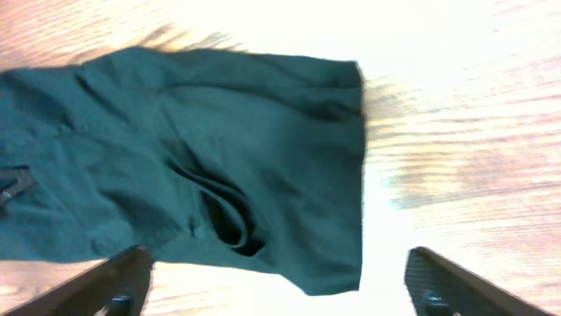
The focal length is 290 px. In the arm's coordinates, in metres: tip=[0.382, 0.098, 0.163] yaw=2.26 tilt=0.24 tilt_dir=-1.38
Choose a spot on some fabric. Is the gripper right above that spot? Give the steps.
Fabric: pixel (189, 149)
Where the gripper would land: (319, 140)
Offset right in the image ≈ -0.124 m
Offset up in the image ≈ -0.016 m
Image right, in the arm's axes = (cos(yaw), sin(yaw)) = (cos(2.26), sin(2.26)) = (-0.636, 0.772)
Image up, in the arm's axes = (-sin(yaw), cos(yaw)) = (-0.772, -0.636)
Move = offset right * image right + offset up * image up = -0.124 * (-0.636, 0.772) + (-0.016) * (-0.772, -0.636) = (0.091, -0.086) m
Target = tip + move = (0.382, 0.098) + (0.091, -0.086) = (0.473, 0.012) m
Length of the move = sqrt(0.091^2 + (-0.086)^2) = 0.125 m
Lined up (within 0.02 m)? 0.125 >= 0.02, so no
